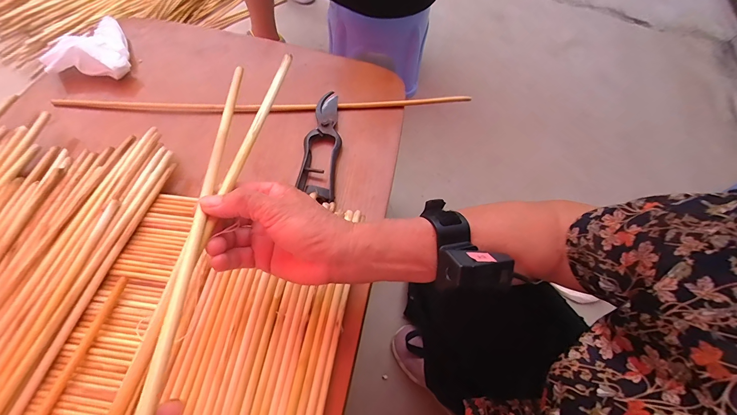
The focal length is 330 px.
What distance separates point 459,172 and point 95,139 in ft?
2.922

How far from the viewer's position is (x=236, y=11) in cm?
117.8

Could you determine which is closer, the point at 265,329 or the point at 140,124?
the point at 265,329

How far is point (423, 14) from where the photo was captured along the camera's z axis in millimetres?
879

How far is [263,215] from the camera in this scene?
0.256 meters

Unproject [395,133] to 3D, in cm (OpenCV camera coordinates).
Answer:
(4.3, -11.6, 51.3)

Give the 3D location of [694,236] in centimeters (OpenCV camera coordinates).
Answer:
(21.8, 1.9, 21.8)

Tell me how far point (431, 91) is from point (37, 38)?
1294 mm

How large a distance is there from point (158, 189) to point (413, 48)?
78.7 centimetres

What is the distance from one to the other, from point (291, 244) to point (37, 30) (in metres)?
1.346

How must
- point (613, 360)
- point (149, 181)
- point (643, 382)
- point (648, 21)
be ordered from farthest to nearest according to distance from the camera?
point (648, 21) → point (149, 181) → point (613, 360) → point (643, 382)

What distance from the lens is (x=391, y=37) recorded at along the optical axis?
0.885 meters

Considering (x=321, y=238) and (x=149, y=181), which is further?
(x=149, y=181)

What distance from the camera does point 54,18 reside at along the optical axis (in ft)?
3.333

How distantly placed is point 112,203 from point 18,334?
152 millimetres

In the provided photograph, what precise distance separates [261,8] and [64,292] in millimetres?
860

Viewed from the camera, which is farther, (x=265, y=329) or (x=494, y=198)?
(x=494, y=198)

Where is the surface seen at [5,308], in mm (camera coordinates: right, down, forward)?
(-371, 103, 334)

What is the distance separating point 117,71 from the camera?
0.503 m

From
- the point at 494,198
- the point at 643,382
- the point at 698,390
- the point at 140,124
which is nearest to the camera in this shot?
the point at 698,390

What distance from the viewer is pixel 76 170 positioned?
0.409m

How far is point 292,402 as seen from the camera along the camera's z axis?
31.7 cm

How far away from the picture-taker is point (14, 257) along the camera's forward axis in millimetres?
358
